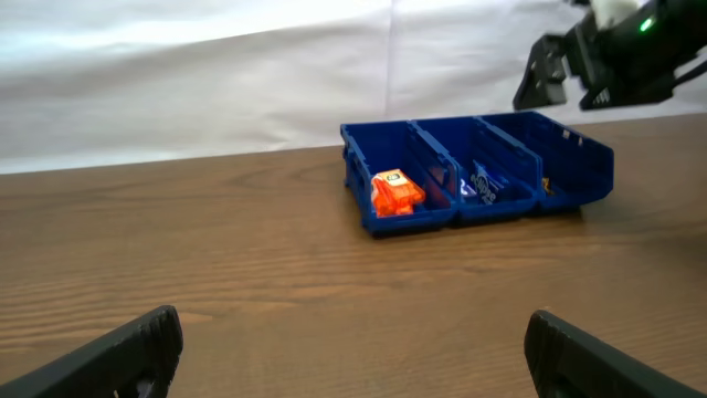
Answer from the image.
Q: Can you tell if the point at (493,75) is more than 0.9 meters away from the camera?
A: no
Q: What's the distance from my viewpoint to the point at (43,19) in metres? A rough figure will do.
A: 0.46
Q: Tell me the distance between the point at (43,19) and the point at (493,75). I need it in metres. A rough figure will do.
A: 0.66
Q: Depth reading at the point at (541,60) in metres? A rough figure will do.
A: 0.34
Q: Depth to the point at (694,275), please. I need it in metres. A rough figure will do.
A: 0.35
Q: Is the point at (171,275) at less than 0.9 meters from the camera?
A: yes
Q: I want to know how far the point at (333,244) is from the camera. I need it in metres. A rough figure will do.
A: 0.40
